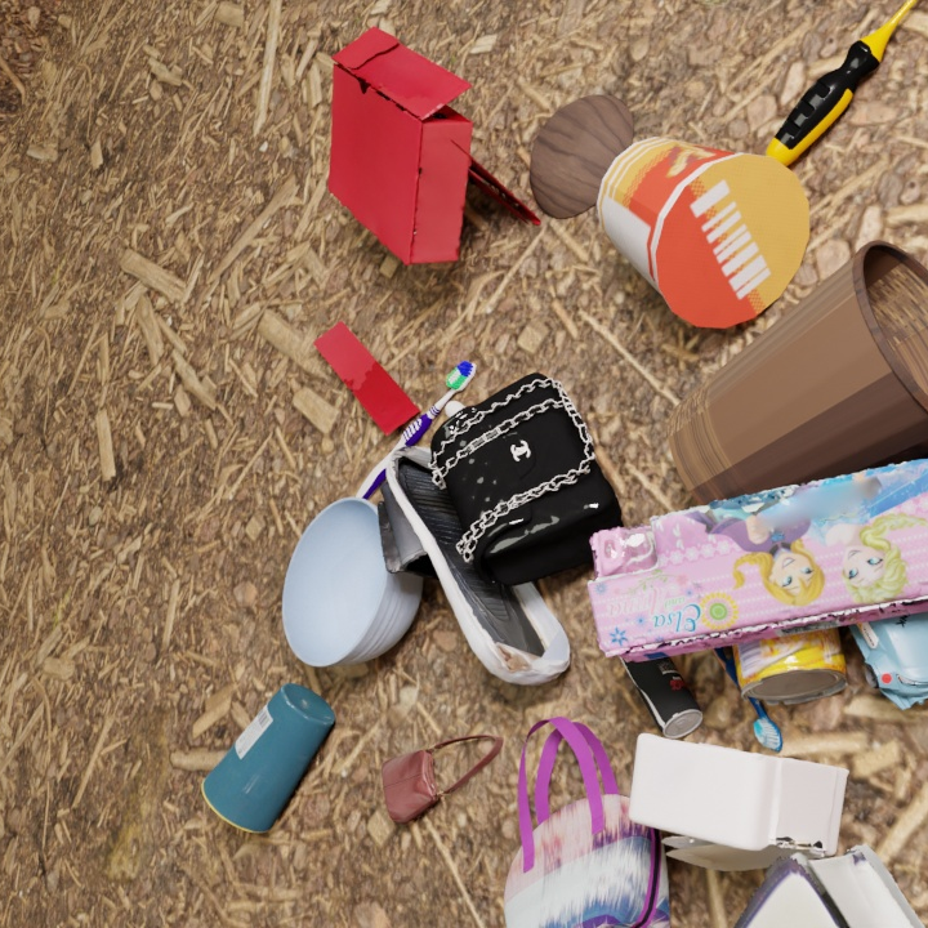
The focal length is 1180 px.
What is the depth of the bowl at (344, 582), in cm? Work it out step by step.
Opposite edges: (351, 497), (351, 665)
True size: about 15.0 cm
Size in pixels = 665 - 497 = 168 px
Depth = focal length * true size / size in pixels = 1180 * 15.0 / 168 = 105.4 cm
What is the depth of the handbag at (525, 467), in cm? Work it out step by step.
Opposite edges: (485, 400), (557, 574)
True size: about 14.4 cm
Size in pixels = sqrt((557 - 485)^2 + (574 - 400)^2) = 188 px
Depth = focal length * true size / size in pixels = 1180 * 14.4 / 188 = 90.4 cm
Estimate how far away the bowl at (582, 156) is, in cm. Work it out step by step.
Opposite edges: (612, 96), (543, 212)
True size: about 12.1 cm
Size in pixels = sqrt((612 - 543)^2 + (212 - 96)^2) = 135 px
Depth = focal length * true size / size in pixels = 1180 * 12.1 / 135 = 105.8 cm
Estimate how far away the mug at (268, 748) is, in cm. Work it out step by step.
Opposite edges: (317, 693), (224, 821)
True size: about 14.5 cm
Size in pixels = sqrt((317 - 224)^2 + (821 - 693)^2) = 158 px
Depth = focal length * true size / size in pixels = 1180 * 14.5 / 158 = 108.3 cm
